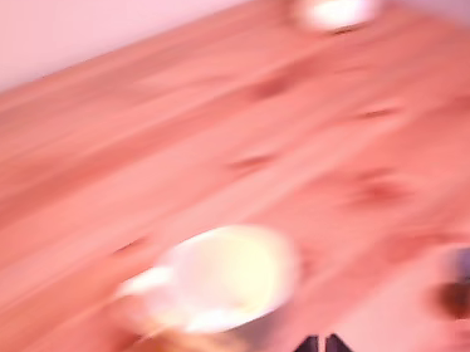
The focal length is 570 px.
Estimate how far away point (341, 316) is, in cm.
44.0
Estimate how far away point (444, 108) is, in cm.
64.4
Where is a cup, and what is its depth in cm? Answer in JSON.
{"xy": [211, 303], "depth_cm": 41.7}
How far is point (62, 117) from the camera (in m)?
0.640
